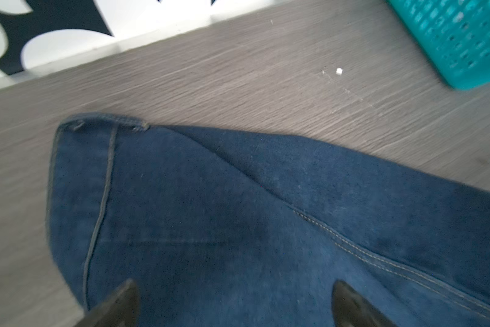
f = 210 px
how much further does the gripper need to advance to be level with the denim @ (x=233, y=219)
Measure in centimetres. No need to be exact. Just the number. 8
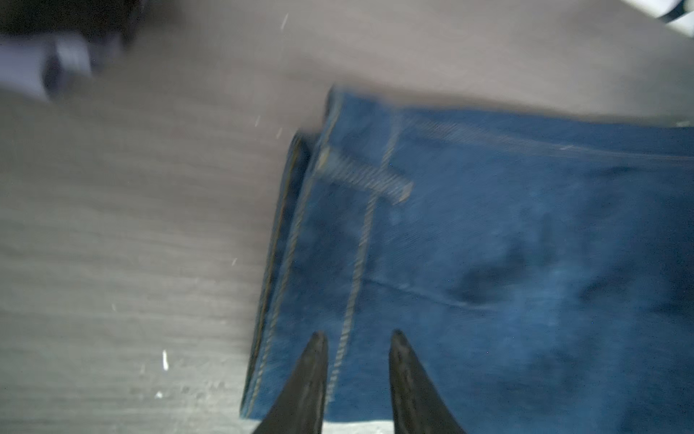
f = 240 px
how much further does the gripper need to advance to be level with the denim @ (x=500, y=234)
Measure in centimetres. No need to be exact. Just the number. 8
